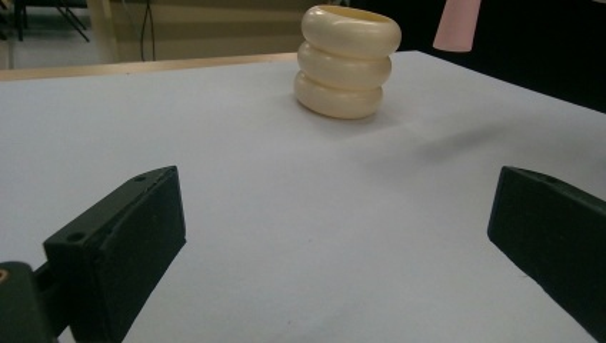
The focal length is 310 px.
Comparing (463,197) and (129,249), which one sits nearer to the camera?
(129,249)

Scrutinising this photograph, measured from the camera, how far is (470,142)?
0.339 m

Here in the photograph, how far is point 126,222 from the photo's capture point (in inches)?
2.48

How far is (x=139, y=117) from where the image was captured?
283 millimetres

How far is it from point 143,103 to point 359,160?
219 mm

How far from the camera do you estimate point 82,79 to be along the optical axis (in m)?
0.334

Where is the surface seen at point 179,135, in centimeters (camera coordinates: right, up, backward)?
(-10.7, 3.2, -26.8)

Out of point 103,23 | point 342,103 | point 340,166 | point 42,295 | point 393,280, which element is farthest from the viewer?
point 103,23

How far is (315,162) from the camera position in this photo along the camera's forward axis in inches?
10.33

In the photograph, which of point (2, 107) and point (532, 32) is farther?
point (532, 32)

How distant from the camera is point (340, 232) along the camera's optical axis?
199 millimetres

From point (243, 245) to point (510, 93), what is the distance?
0.532m

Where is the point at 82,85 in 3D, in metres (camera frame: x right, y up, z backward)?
(-0.232, 0.091, -0.324)

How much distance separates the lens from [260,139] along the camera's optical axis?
281mm

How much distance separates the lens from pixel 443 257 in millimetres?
194

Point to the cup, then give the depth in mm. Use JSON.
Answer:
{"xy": [348, 60], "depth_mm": 301}

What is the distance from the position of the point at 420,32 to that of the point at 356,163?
0.767 metres

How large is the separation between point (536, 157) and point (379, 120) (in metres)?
0.171
